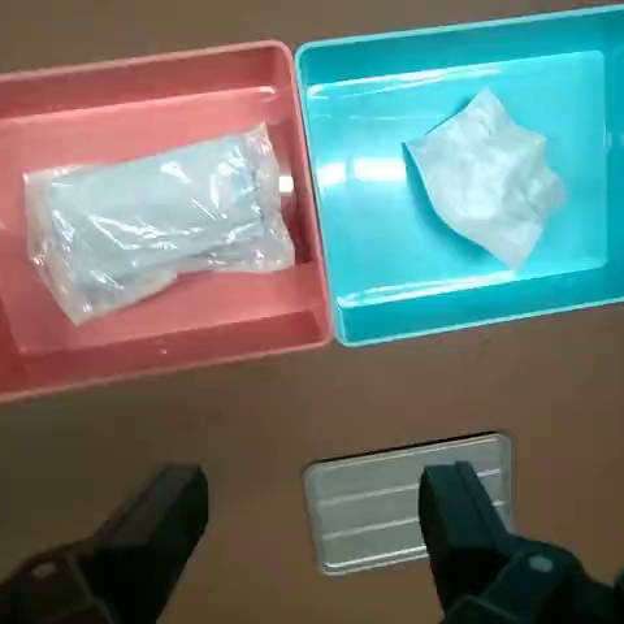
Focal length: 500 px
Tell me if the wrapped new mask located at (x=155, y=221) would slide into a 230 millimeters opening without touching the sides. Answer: Yes.
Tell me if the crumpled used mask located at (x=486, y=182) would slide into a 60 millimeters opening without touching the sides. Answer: No.
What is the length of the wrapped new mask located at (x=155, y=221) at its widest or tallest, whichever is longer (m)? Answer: 0.233
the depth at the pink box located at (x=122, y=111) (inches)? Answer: 18.0
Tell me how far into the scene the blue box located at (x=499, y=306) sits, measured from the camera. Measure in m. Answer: 0.472
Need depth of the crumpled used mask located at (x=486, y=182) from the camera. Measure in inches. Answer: 19.7
